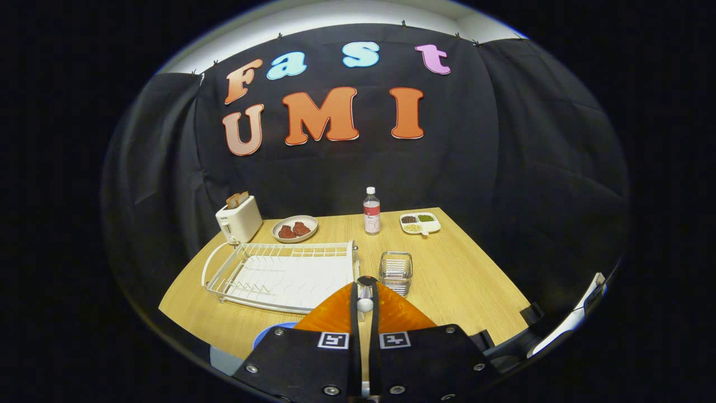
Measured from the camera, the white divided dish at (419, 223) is 66.7 centimeters away.
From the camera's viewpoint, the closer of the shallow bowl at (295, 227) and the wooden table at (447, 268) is the wooden table.
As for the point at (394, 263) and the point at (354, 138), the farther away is the point at (354, 138).
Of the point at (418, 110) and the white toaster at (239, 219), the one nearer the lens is the white toaster at (239, 219).
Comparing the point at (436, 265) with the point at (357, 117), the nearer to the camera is the point at (436, 265).
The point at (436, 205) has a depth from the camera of 89.5 centimeters.
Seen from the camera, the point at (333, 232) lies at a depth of 69.3 centimeters.
